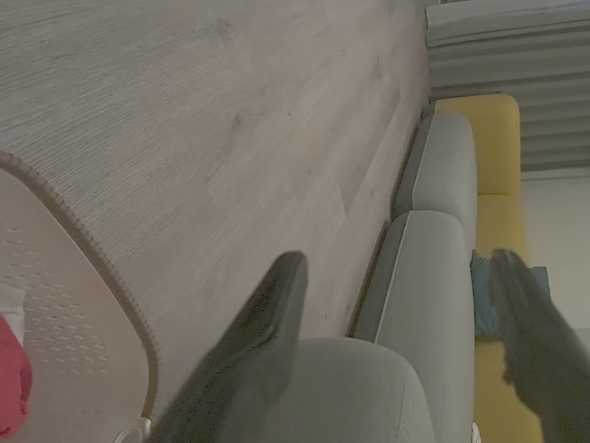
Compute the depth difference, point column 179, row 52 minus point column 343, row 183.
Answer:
-723 mm
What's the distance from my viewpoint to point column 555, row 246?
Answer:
2809 mm
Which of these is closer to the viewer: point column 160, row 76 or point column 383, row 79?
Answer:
Point column 160, row 76
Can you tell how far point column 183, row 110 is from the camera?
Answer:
801 mm
